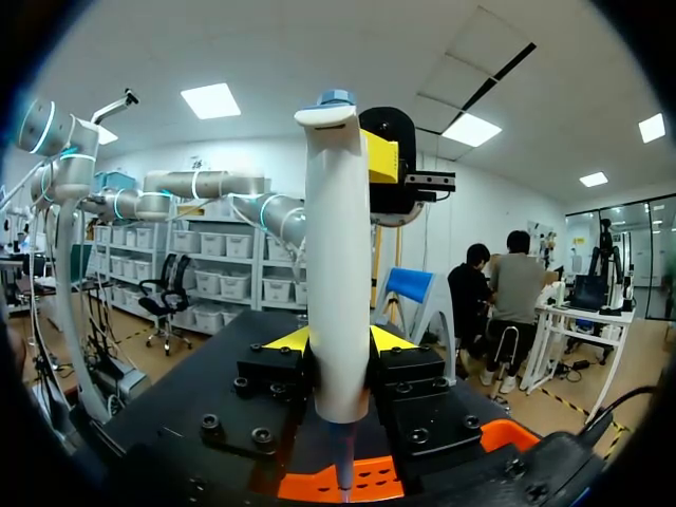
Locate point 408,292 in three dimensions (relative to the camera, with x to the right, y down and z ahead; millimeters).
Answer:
(157, 105, 511)

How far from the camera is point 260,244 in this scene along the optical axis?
2137mm

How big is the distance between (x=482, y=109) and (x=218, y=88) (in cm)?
272.3

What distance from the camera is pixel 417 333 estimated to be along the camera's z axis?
0.394 metres

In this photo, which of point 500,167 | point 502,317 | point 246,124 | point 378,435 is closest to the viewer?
point 378,435

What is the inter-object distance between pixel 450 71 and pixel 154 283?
3465mm

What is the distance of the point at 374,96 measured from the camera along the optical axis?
6.046 feet

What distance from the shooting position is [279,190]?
8.864 ft

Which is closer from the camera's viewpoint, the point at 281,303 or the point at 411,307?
the point at 281,303

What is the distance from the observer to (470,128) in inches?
80.17

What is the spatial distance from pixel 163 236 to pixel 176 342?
1.313 m

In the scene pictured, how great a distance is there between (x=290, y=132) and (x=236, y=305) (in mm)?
2304

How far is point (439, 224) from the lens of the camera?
2920 mm

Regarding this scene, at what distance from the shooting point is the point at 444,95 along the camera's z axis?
64.16 inches

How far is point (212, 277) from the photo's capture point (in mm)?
2022

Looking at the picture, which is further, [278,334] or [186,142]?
[186,142]

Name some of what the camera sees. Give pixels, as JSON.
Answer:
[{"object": "pipette", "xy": [338, 243]}]

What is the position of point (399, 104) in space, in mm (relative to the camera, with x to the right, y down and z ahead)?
(592, -1489, 1908)
